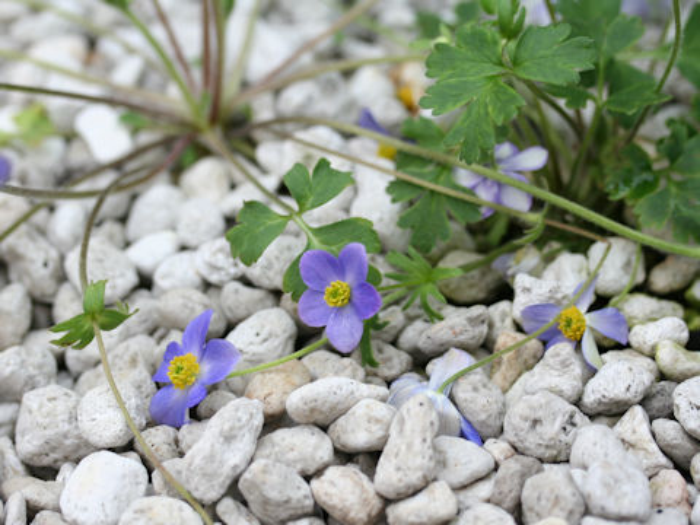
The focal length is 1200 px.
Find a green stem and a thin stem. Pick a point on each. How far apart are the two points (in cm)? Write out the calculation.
Green stem: pixel (530, 336), depth ≈ 25.3 cm
Thin stem: pixel (318, 72), depth ≈ 32.5 cm
Difference across the image ≈ 8.1 cm
Depth difference = 32.5 - 25.3 = 7.2 cm
Total distance = sqrt(difference across the image^2 + depth difference^2) = sqrt(8.1^2 + 7.2^2) = 10.8 cm
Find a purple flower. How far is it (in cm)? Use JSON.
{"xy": [190, 372], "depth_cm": 25.1}
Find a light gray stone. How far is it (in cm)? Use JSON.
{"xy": [409, 449], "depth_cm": 22.9}
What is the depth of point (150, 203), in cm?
31.3
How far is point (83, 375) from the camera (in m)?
0.273
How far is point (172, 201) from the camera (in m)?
0.315
